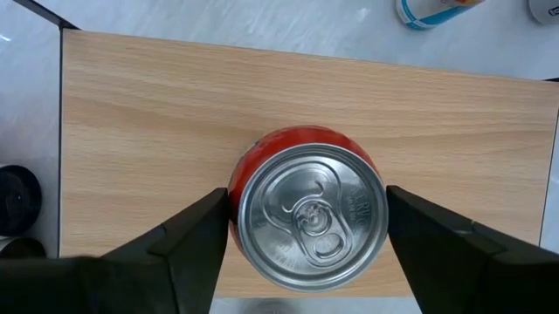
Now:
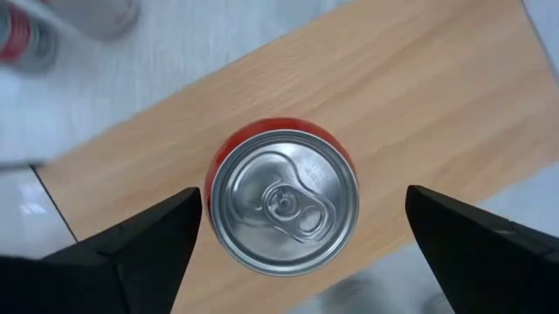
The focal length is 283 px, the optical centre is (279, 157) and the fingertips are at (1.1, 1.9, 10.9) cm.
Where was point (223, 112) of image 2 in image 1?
[268, 90]
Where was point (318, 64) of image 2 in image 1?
[376, 103]
